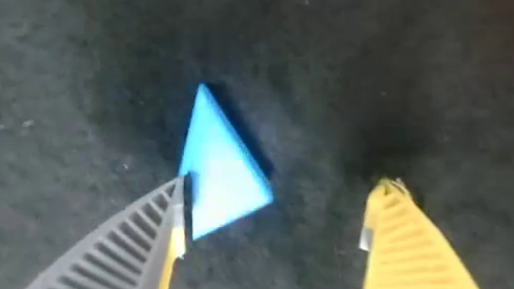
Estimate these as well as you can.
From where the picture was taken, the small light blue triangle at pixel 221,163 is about 12.0 cm away.
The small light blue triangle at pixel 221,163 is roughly 1.9 cm across.
